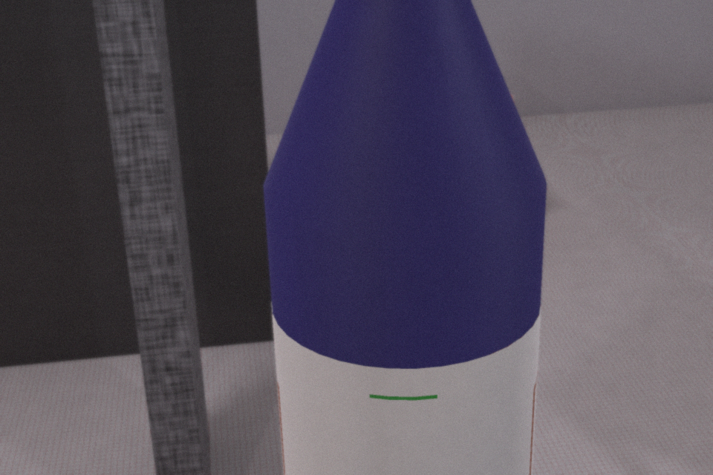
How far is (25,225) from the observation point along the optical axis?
1.99 m

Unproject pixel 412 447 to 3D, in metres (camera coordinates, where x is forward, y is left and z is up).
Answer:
(0.276, -0.015, -0.055)

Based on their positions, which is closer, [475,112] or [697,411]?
[475,112]

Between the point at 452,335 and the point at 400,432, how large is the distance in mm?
31

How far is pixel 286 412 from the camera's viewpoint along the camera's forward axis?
0.30 metres

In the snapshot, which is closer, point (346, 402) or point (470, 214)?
point (470, 214)

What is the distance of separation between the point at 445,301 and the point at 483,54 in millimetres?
61

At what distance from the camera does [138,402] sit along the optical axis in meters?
1.98

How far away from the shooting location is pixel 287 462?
1.005 feet

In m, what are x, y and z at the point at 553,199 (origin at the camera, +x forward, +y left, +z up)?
(2.803, -0.524, 0.102)

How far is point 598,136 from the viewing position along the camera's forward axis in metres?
3.24

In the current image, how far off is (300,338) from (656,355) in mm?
1914

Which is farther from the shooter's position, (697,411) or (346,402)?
(697,411)

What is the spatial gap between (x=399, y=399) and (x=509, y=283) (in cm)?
4.1

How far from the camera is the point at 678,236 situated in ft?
8.44

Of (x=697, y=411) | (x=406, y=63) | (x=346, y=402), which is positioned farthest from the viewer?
(x=697, y=411)

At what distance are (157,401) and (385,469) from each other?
4.113 feet

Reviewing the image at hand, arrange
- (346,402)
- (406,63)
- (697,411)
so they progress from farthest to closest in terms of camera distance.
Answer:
(697,411), (346,402), (406,63)

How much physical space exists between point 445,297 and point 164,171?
1.13m

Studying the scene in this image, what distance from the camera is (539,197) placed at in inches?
10.61

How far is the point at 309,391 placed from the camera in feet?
0.92

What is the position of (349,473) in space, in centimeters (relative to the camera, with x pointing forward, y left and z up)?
(28.4, 0.2, -6.4)

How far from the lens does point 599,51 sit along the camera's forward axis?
132.76 inches
